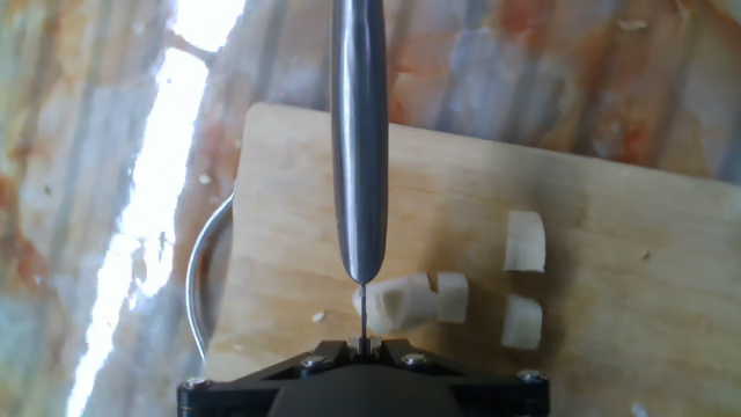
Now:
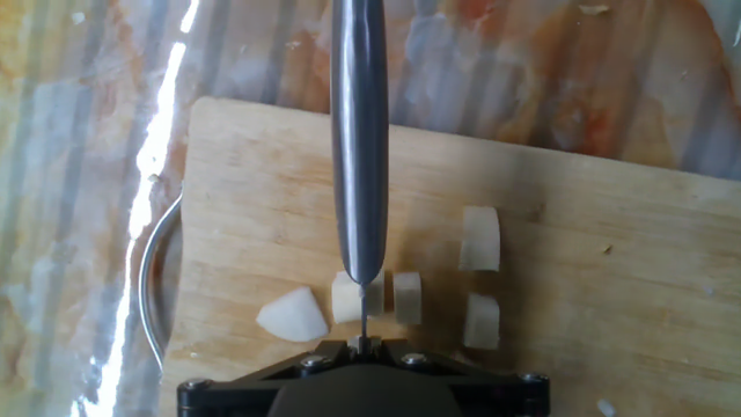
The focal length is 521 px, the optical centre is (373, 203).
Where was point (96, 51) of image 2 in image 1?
[155, 57]
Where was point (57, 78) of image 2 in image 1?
[116, 81]
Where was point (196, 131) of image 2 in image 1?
[250, 134]
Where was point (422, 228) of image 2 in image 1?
[464, 231]
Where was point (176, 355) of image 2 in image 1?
[220, 347]
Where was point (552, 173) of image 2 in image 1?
[593, 180]
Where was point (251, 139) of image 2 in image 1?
[302, 142]
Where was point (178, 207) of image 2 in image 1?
[230, 206]
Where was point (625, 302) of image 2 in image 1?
[662, 307]
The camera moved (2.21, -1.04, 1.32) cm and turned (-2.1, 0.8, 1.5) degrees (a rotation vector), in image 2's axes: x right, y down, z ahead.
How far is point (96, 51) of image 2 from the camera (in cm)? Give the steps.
Same point in image 1: (155, 57)
Lens distortion: small
Without the rotation = (155, 57) rotated by (2.1, -0.8, -1.5) degrees = (140, 41)
Disparity in x = 140 - 96 = 44 px
Pixels from centre = 140 - 373 = -233 px
Depth = (focal length * move right - pixels from centre * move ahead) / disparity = (521 * 2.21 - (-233) * 1.32) / 44 = (1151.41 - (-307.56)) / 44 = 1458.97 / 44 = 33.2 cm
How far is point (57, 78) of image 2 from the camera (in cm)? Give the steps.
Same point in image 1: (116, 81)
Lens distortion: small
Without the rotation = (116, 81) rotated by (2.1, -0.8, -1.5) degrees = (101, 67)
Disparity in x = 101 - 57 = 44 px
Pixels from centre = 101 - 373 = -272 px
Depth = (focal length * move right - pixels from centre * move ahead) / disparity = (521 * 2.21 - (-272) * 1.32) / 44 = (1151.41 - (-359.04)) / 44 = 1510.45 / 44 = 34.3 cm
